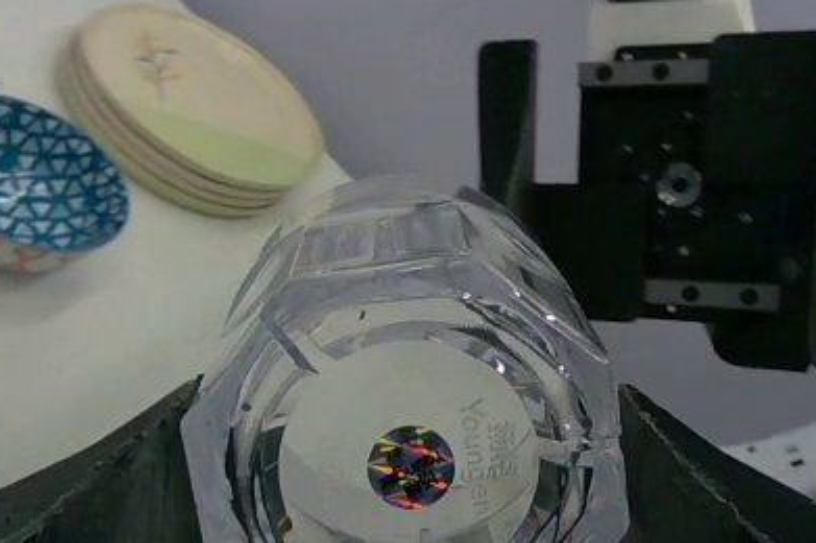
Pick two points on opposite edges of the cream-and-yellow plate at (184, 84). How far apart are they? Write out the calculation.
Physical span ≈ 20.4 cm
Edges: (93, 17), (309, 175)
Span in pixels = √((309 − 93)² + (175 − 17)²) = 268 px
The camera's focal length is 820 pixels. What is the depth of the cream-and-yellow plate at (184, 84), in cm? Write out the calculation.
Depth = focal length × physical span / span in pixels = 820 × 20.4 / 268 = 62.4 cm
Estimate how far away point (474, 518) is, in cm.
12.7
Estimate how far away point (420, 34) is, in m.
0.811
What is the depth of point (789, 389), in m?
0.830
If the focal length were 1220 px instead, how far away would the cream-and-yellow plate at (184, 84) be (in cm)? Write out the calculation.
Depth = focal length × physical span / span in pixels = 1220 × 20.4 / 268 = 92.9 cm
